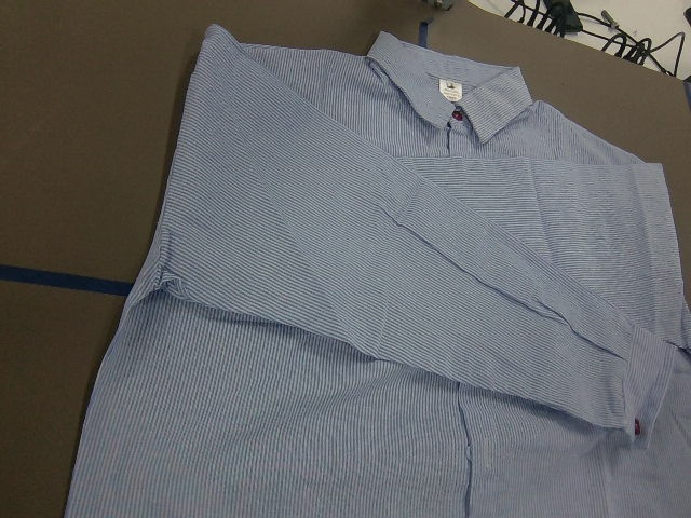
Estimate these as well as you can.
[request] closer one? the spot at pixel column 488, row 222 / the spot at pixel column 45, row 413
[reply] the spot at pixel column 45, row 413
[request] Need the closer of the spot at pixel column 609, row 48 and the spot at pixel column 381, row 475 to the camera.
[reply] the spot at pixel column 381, row 475
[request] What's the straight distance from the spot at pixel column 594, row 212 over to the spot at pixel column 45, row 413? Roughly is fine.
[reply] ~20 inches
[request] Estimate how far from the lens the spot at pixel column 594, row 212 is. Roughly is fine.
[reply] ~21 inches
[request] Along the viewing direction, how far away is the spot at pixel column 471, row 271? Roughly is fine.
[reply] ~17 inches
